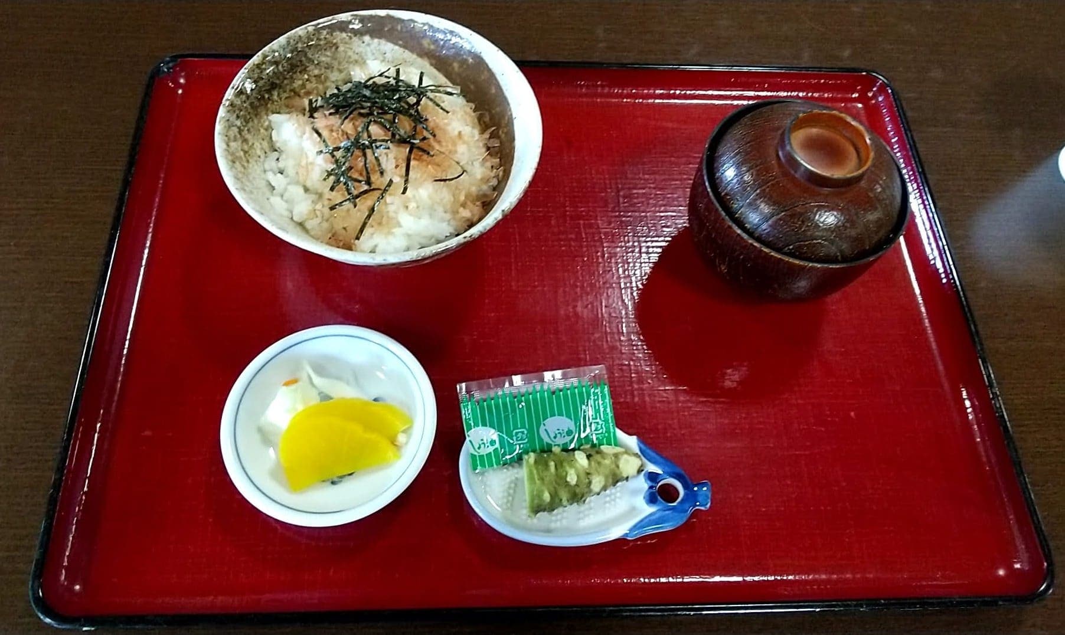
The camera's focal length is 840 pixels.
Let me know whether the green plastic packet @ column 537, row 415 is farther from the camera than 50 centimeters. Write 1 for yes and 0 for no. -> 0
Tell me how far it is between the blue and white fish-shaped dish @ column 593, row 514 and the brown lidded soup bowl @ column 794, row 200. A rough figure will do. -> Somewhere around 16 centimeters.
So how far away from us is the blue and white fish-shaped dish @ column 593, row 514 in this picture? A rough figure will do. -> Roughly 37 centimeters.
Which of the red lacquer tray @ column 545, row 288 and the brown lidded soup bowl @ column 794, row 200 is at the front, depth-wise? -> Going with the brown lidded soup bowl.
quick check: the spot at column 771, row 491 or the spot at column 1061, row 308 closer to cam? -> The spot at column 771, row 491 is closest.
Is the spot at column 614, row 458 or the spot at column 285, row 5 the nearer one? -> The spot at column 614, row 458, I think.
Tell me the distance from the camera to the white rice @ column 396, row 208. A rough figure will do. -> Its depth is about 41 centimeters.
